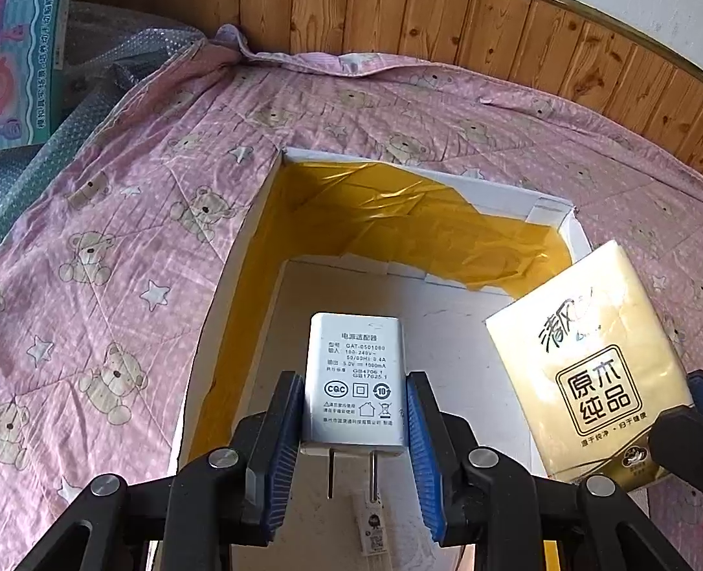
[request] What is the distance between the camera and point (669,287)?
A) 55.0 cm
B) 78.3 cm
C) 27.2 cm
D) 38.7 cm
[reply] D
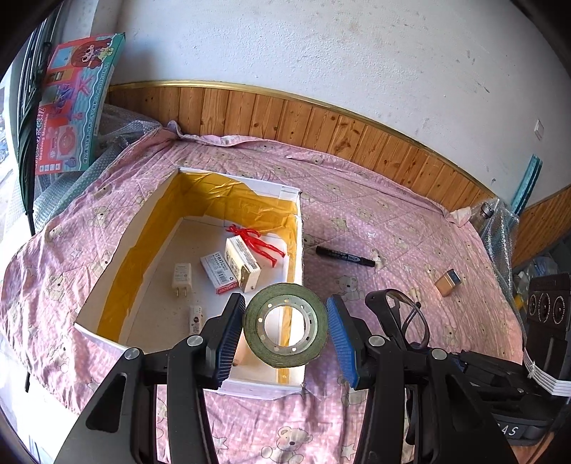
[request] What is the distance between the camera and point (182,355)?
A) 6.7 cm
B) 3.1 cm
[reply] A
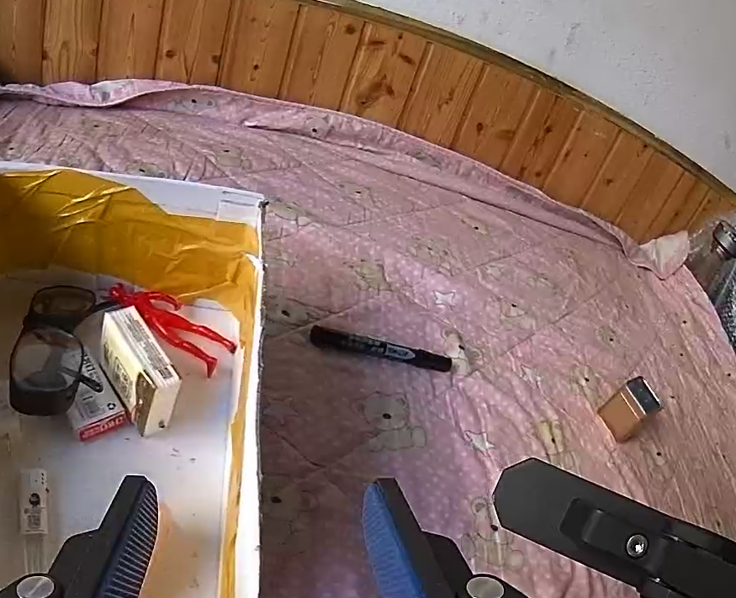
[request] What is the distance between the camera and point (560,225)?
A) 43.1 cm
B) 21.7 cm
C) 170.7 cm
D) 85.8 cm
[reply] D
